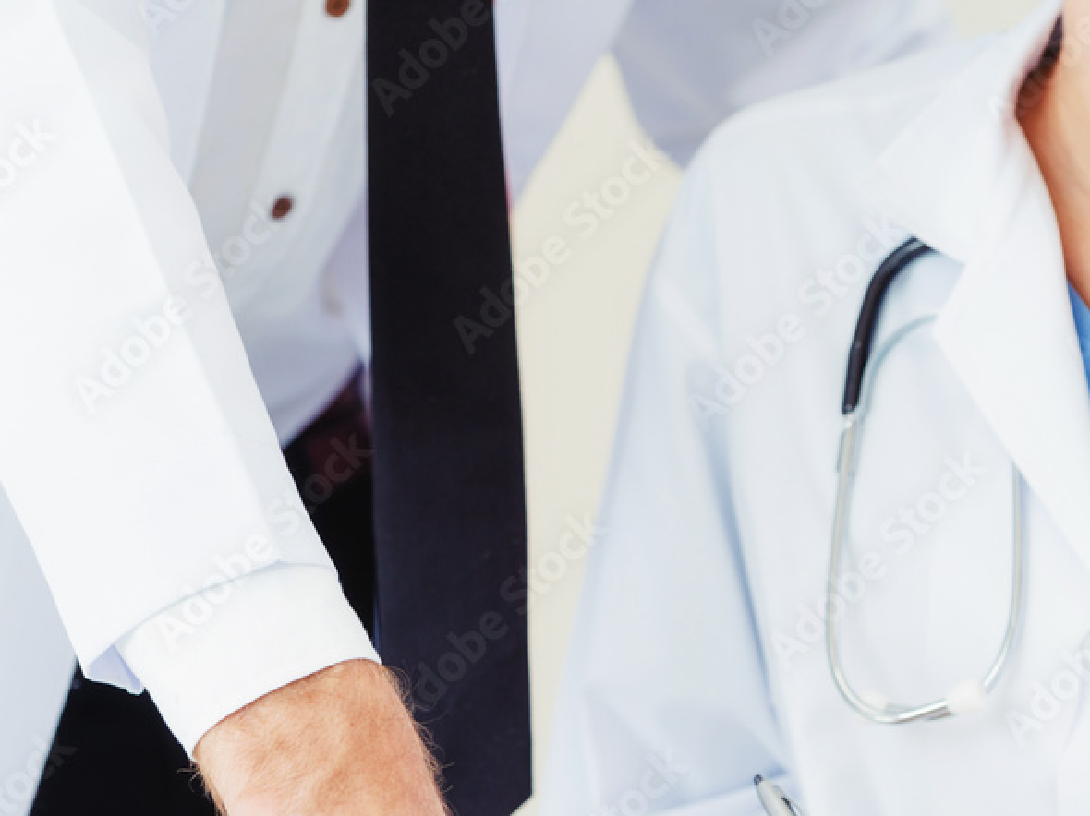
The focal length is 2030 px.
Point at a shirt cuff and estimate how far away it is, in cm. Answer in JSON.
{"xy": [242, 643], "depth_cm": 76.6}
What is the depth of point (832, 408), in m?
1.202
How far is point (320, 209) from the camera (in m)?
1.179
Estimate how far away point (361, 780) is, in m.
0.741
